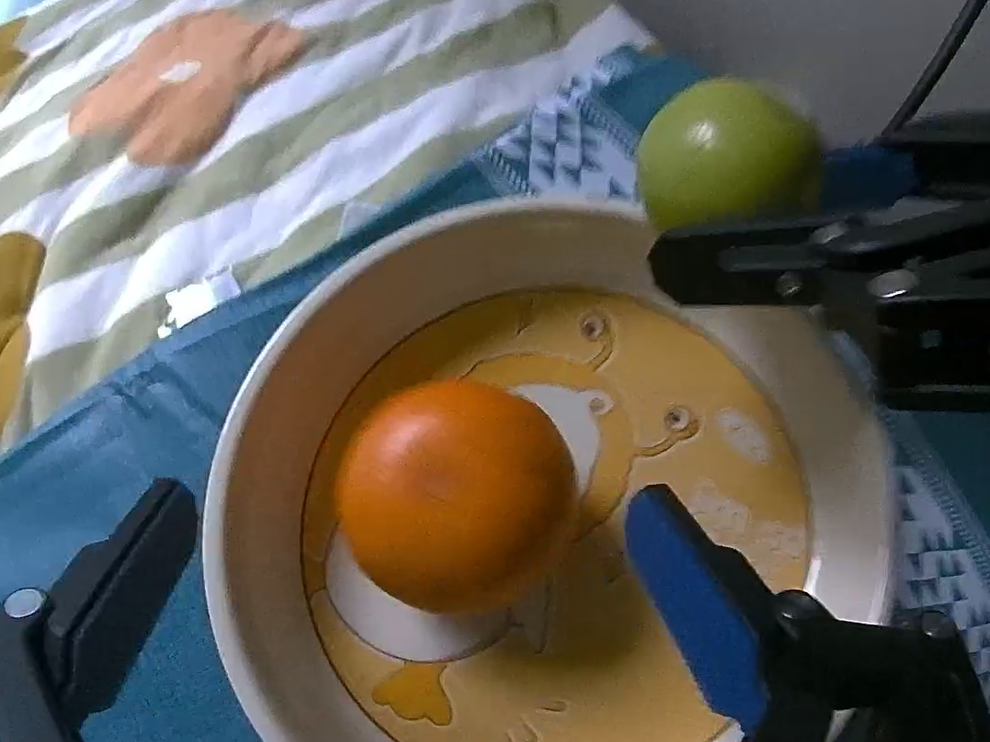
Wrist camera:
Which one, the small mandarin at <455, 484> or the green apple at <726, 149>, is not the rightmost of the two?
the small mandarin

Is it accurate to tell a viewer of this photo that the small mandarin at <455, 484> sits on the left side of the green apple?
yes

